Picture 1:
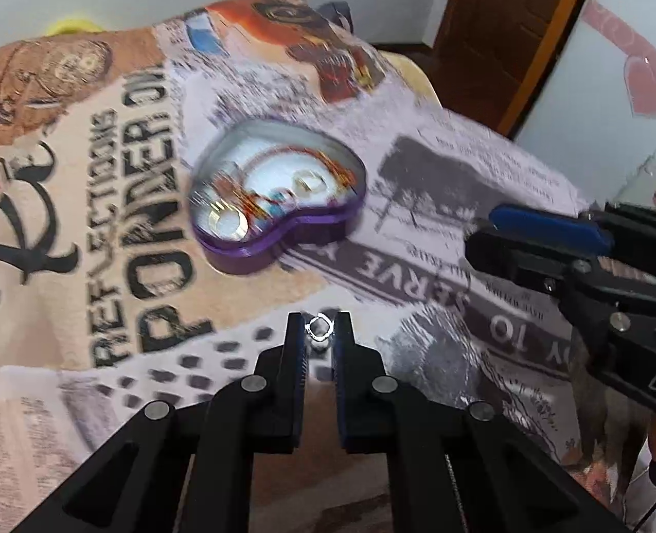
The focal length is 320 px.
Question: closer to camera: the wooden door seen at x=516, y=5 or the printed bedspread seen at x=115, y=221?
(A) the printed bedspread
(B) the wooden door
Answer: (A) the printed bedspread

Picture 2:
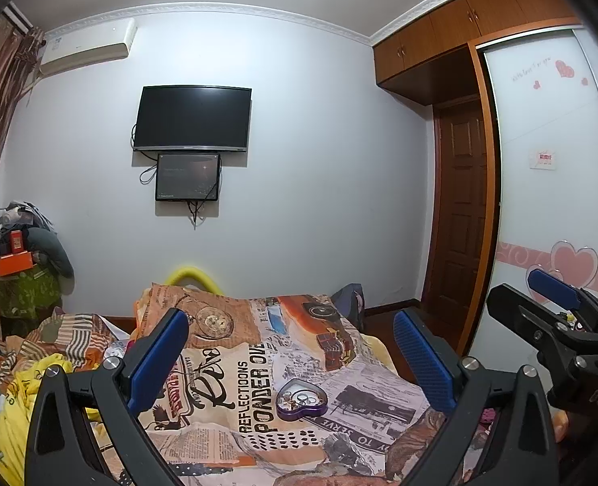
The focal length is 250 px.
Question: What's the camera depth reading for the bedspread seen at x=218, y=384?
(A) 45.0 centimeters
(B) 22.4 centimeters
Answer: (A) 45.0 centimeters

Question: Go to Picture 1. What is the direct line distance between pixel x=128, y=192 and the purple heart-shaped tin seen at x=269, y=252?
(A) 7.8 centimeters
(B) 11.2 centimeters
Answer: (B) 11.2 centimeters

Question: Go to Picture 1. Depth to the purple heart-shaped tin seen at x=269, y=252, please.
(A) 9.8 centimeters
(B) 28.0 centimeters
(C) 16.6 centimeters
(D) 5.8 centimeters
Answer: (C) 16.6 centimeters

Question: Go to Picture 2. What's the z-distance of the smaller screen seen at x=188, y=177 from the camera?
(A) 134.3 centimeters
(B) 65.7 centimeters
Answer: (A) 134.3 centimeters

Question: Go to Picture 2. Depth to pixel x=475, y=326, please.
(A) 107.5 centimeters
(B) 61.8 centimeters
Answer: (A) 107.5 centimeters

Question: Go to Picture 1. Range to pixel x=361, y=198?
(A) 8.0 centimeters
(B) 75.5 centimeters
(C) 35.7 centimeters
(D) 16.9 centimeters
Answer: (D) 16.9 centimeters

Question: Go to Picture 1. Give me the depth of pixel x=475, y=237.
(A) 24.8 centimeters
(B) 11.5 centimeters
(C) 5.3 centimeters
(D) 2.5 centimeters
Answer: (B) 11.5 centimeters

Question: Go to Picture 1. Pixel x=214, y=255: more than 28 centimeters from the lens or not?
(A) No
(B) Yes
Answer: (A) No

